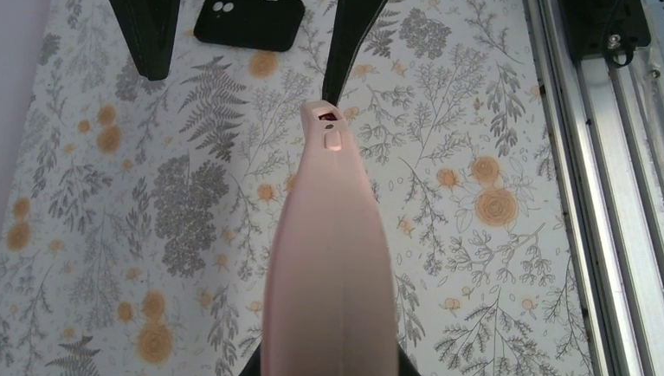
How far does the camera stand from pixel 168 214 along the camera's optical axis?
1.500ft

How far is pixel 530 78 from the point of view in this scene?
41.0 cm

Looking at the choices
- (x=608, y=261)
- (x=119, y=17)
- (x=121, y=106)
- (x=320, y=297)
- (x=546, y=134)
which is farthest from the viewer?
(x=121, y=106)

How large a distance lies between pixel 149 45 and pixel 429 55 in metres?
0.348

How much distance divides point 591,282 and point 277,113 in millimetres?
374

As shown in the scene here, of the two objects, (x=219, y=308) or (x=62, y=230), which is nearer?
(x=219, y=308)

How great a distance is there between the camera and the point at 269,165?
0.446 m

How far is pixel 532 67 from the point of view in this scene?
412 millimetres

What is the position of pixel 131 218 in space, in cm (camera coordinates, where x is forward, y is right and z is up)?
(46.7, -25.6, -3.9)

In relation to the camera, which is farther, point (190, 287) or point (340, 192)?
point (190, 287)

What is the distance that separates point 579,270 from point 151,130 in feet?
1.705

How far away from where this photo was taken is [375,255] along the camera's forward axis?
67 mm

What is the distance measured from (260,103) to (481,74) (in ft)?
0.864

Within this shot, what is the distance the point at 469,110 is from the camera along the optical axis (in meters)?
0.414

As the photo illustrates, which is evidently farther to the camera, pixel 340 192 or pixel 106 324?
pixel 106 324

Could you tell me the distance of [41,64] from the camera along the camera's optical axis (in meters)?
0.574

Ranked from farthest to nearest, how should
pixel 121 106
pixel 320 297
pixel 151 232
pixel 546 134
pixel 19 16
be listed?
pixel 19 16 > pixel 121 106 > pixel 151 232 > pixel 546 134 > pixel 320 297

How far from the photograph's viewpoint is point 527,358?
0.342m

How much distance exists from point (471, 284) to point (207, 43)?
451 millimetres

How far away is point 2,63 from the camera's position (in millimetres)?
531

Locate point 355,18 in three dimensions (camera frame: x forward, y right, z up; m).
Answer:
(0.140, 0.009, 0.063)

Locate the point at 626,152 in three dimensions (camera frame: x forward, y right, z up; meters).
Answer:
(0.370, 0.287, 0.035)

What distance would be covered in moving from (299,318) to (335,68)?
0.118 m
